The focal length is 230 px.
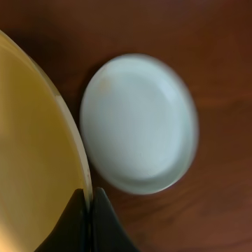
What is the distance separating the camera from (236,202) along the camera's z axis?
16.62 inches

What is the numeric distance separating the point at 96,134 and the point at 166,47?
0.667 ft

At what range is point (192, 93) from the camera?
0.409 meters

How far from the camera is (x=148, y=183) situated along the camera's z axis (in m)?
0.323

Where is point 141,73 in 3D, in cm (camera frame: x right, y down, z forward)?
(2.2, -7.9, 34.7)

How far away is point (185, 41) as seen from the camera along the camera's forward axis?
422mm

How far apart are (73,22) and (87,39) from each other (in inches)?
1.22

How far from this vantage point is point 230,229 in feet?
1.319

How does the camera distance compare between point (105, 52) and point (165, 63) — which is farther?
point (165, 63)

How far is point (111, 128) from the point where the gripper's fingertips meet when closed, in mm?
217

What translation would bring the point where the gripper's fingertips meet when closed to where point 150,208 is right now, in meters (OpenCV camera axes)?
(0.050, 0.080, 0.231)

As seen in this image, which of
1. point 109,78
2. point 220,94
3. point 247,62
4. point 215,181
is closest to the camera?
point 109,78

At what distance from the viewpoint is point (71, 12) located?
12.07 inches

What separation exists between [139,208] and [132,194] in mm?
22

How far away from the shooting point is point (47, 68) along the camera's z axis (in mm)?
274

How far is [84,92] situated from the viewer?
0.296 meters

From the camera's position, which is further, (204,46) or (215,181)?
(204,46)

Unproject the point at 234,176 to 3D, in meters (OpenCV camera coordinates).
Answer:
(0.183, 0.088, 0.430)

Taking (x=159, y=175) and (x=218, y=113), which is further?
(x=218, y=113)

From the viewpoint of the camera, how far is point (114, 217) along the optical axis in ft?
0.231

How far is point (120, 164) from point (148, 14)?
253 millimetres

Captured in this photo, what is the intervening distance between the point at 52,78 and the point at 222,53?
0.348 meters

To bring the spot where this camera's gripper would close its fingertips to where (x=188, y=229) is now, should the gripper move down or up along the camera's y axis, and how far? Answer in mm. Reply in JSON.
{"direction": "down", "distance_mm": 119}

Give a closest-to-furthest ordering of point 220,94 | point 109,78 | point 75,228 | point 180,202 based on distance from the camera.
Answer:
point 75,228, point 109,78, point 180,202, point 220,94

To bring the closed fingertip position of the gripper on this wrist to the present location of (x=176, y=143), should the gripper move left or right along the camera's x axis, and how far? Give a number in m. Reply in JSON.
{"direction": "right", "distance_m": 0.091}

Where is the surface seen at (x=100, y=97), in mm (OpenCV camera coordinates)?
(-35, -38, 304)

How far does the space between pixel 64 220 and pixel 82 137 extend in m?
0.217
